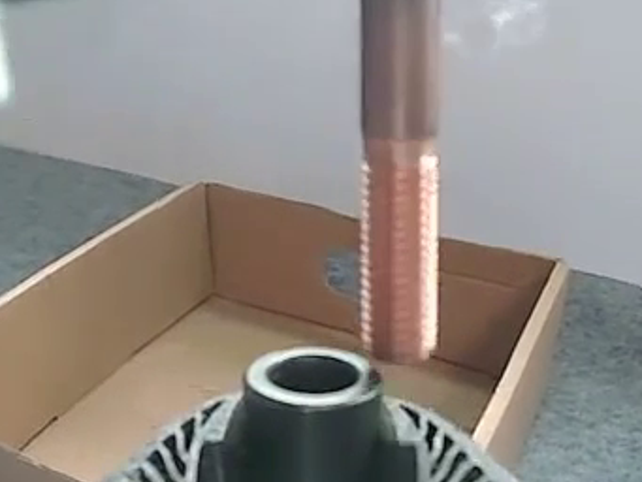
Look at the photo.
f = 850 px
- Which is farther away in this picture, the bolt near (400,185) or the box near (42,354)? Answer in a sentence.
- In this photo, of the bolt near (400,185) and the box near (42,354), the more distant one is the box.
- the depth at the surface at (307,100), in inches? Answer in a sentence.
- The camera is separated from the surface at (307,100) by 20.0 in.
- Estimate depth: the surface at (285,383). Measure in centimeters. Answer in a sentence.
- Seen from the camera, the surface at (285,383) lies at a depth of 12.2 cm.
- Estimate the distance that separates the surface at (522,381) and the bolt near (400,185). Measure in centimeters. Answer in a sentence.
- Measured in 3D, the distance from the surface at (522,381) to the bolt near (400,185) is 22.2 cm.
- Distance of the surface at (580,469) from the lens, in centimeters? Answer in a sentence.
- The distance between the lens and the surface at (580,469) is 33.6 cm.
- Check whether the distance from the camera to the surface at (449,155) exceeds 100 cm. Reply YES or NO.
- NO
